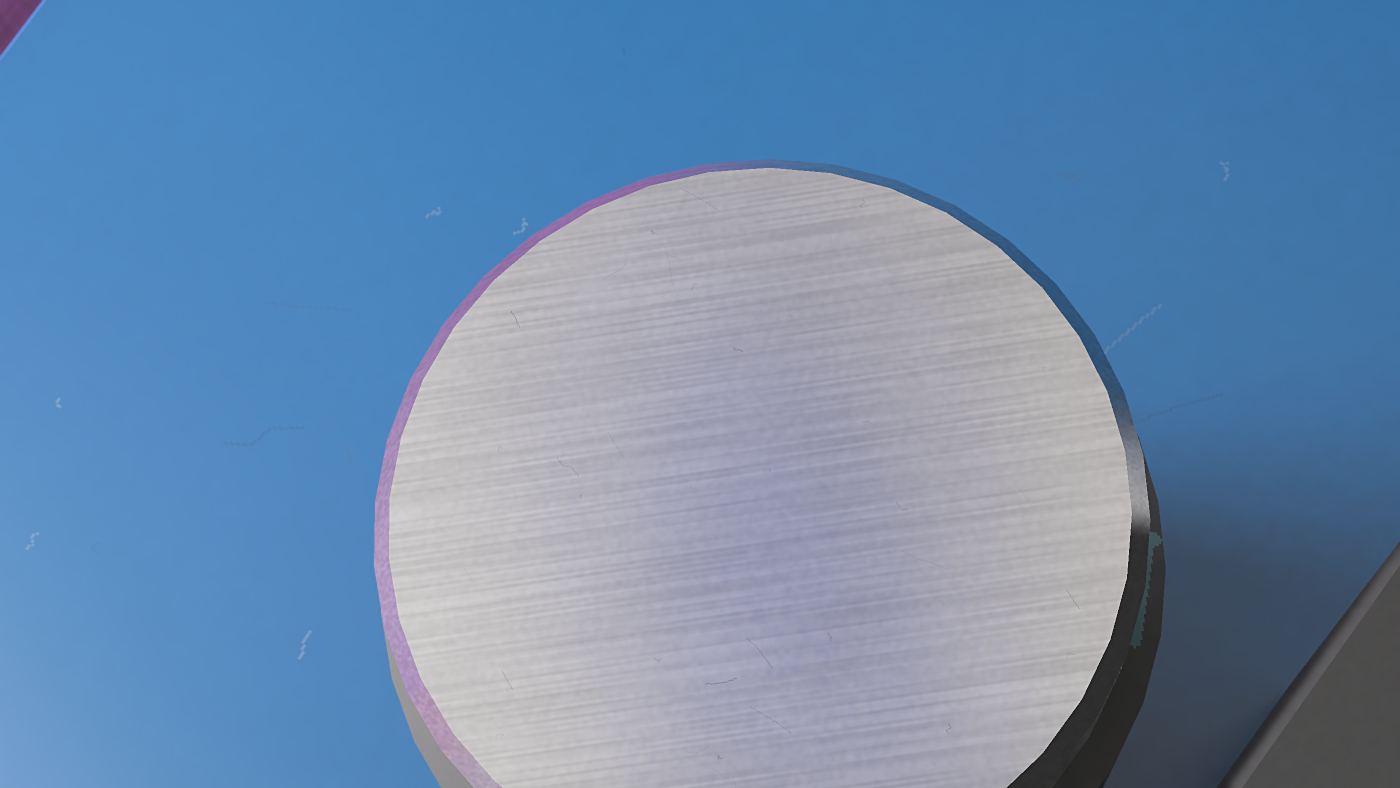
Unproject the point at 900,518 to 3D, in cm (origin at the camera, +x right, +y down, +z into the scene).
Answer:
(2.0, 1.2, 21.8)

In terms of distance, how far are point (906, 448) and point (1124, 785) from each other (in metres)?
0.129

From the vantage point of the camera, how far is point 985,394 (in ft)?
0.728

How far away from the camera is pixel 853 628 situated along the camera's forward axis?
0.215 m

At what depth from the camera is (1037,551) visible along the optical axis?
216 millimetres

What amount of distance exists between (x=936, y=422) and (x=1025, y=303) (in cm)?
1.6

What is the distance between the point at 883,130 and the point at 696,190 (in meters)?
0.143

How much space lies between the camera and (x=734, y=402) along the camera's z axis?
22.4cm

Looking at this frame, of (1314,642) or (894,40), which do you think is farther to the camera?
(894,40)

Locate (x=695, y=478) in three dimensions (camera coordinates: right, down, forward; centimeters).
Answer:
(0.0, 0.9, 22.2)

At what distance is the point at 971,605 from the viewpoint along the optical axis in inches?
8.46

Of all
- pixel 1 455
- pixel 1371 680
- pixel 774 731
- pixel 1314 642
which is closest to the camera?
pixel 1371 680

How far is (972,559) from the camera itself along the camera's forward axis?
8.52 inches

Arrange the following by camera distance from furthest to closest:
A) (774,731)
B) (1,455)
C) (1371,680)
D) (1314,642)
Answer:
(1,455)
(1314,642)
(774,731)
(1371,680)

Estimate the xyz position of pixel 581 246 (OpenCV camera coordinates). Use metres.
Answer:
(-0.013, -0.016, 0.232)

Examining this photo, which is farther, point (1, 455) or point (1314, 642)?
point (1, 455)

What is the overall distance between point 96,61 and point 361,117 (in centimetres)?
5.1

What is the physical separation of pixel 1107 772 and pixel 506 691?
0.064 m

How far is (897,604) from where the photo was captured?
0.707 ft

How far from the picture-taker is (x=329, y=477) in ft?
1.175

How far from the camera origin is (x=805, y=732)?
21.2 cm

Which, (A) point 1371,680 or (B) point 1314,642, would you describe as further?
(B) point 1314,642

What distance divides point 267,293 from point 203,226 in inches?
0.70
